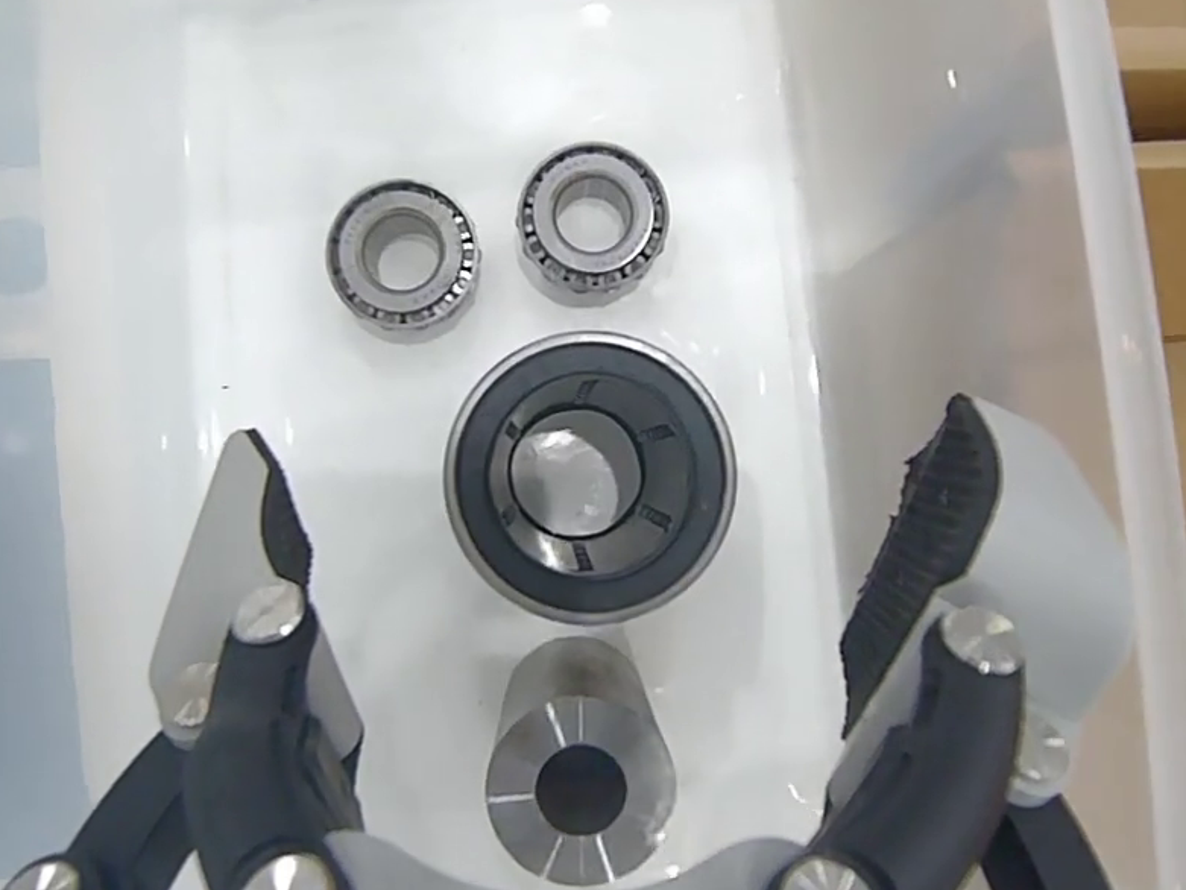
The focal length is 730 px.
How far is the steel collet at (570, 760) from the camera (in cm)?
14.4
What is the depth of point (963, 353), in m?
0.142
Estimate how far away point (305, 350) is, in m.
0.195
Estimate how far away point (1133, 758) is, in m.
0.103
